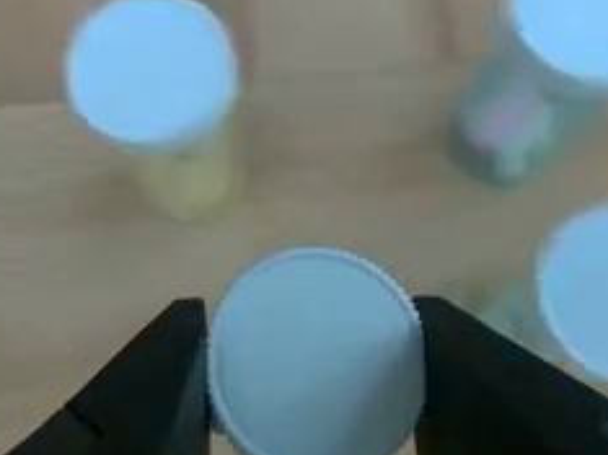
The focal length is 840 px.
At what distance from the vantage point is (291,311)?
0.312 feet

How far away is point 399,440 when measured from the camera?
0.312 feet

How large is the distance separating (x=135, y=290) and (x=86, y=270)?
13 mm

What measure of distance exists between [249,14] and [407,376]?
0.17 meters

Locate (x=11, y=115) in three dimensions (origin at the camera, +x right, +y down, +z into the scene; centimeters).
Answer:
(-7.4, -2.9, 20.8)

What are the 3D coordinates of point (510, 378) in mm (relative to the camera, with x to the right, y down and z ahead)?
(20, 15, 83)

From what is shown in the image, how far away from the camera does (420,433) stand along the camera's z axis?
0.10 metres

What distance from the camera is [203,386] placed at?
0.294 ft

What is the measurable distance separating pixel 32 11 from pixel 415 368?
0.19 m

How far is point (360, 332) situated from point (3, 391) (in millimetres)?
123

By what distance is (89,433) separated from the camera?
0.07m

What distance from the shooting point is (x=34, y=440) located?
0.07 m

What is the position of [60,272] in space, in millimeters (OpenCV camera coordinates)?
(-58, 11, 198)

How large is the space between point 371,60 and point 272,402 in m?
0.17

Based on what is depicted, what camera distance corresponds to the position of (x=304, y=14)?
0.25 m

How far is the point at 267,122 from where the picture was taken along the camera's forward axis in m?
0.21

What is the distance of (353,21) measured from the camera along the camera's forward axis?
0.809 feet
